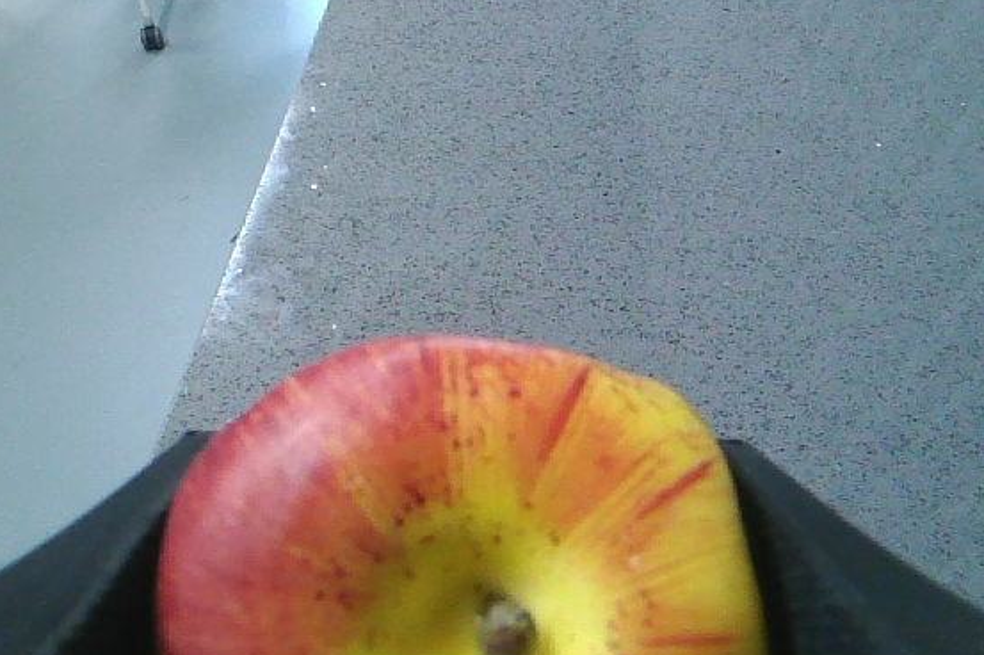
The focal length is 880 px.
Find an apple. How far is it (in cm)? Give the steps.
Position in the image: (451, 534)
Edges: (166, 534), (742, 534)
Span in the image = 742 - 166 = 576 px
Real span ≈ 5.9 cm
Depth = focal length · real span / span in the image = 880 · 5.9 / 576 = 9.0 cm
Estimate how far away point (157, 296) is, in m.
1.666
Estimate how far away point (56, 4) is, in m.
2.282
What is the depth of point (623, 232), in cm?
61.1
